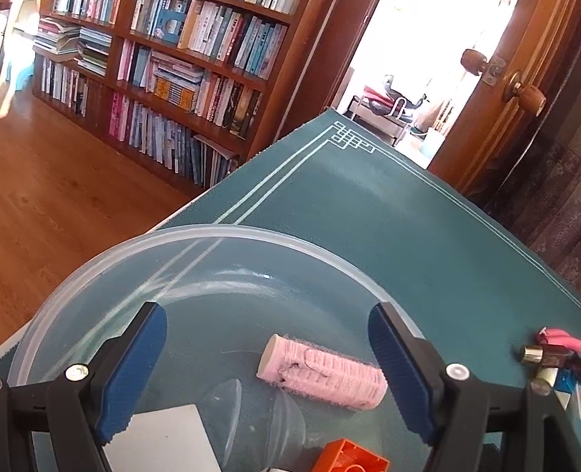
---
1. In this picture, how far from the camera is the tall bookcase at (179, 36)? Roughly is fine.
Roughly 40 in.
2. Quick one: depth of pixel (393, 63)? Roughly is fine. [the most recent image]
Roughly 108 in.
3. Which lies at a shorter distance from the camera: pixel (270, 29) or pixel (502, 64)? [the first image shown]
Pixel (502, 64).
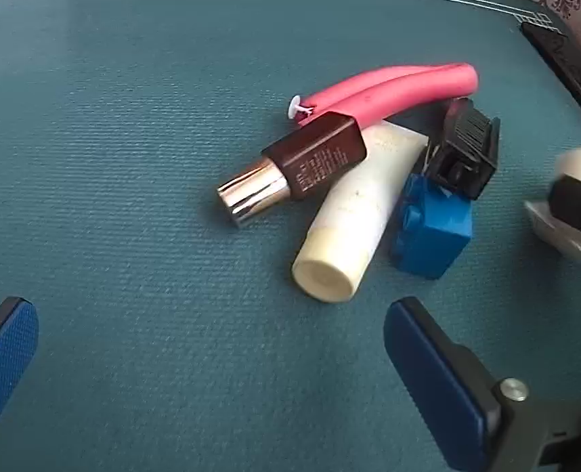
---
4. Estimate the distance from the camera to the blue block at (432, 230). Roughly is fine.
Roughly 5 in.
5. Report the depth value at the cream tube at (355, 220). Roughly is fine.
Roughly 6 in.
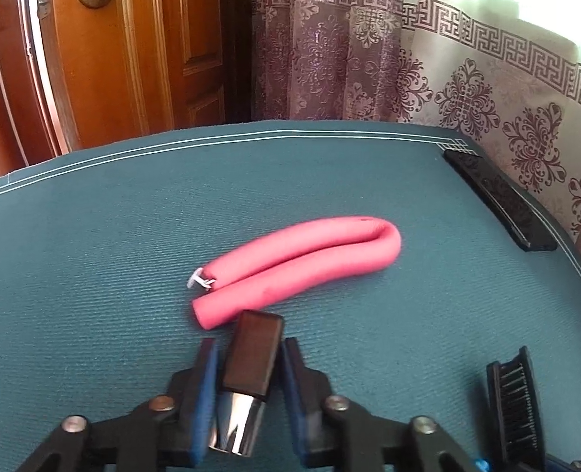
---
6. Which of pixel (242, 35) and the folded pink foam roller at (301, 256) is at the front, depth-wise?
The folded pink foam roller at (301, 256).
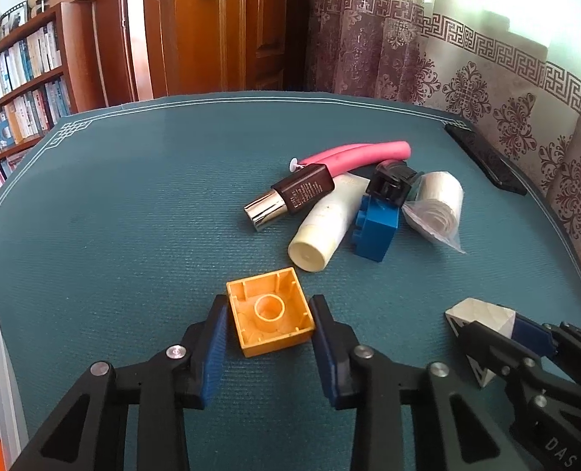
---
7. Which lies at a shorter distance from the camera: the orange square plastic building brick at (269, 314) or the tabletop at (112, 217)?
The orange square plastic building brick.
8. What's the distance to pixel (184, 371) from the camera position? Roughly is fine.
Roughly 3 in.
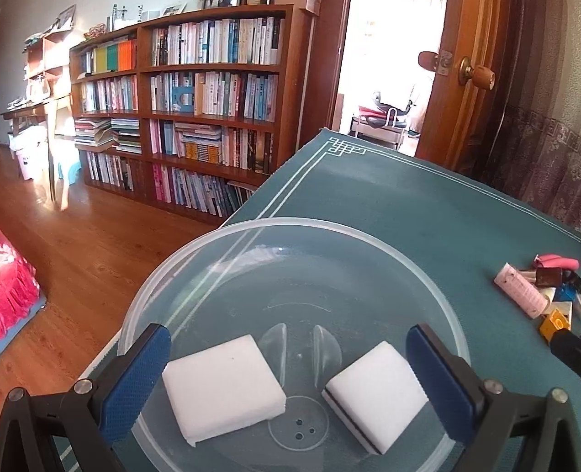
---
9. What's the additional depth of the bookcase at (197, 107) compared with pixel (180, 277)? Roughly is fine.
Roughly 38 in.
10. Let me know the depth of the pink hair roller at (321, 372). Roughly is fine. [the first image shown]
Roughly 6 in.
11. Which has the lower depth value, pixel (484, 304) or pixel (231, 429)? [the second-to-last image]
Pixel (231, 429).
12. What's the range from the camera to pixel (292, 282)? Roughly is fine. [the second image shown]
Roughly 6 in.
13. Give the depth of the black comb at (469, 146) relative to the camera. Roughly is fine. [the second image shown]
Roughly 5 in.
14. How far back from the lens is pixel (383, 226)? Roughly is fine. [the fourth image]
Roughly 5 in.
